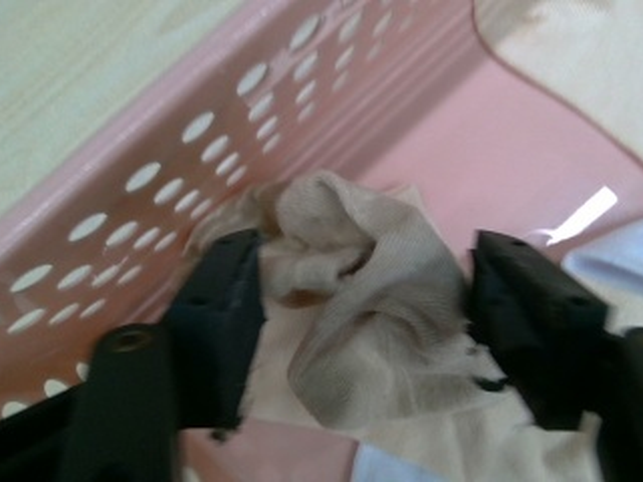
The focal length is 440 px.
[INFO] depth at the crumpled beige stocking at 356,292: 3.7 in
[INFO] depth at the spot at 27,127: 6.3 in
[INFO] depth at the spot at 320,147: 6.3 in
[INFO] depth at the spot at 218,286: 3.1 in
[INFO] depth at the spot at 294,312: 5.5 in
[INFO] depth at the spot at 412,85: 6.4 in
